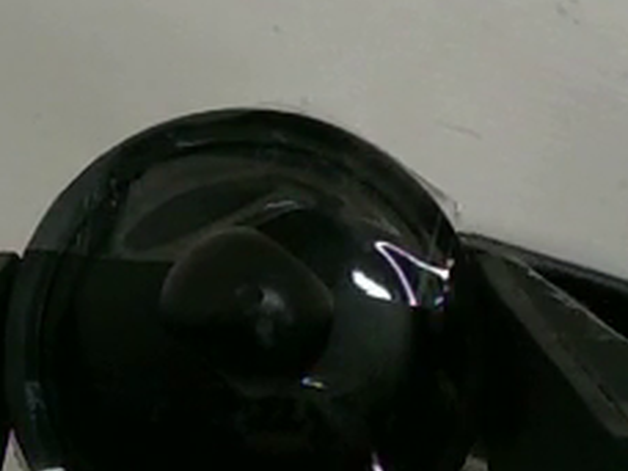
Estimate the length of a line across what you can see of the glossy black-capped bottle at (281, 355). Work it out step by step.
Actual size ≈ 5.5 cm
Edge pixels: (6, 355), (464, 355)
Size in the image = 464 − 6 = 458 px
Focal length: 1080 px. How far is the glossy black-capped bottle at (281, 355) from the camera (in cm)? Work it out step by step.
Distance from the camera = focal length × actual size / size in the image = 1080 × 5.5 / 458 = 13.0 cm
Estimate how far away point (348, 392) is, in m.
0.12
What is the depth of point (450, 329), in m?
0.13
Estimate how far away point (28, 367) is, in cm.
12.7
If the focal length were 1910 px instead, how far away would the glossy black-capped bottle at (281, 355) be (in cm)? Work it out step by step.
Distance from the camera = focal length × actual size / size in the image = 1910 × 5.5 / 458 = 22.9 cm
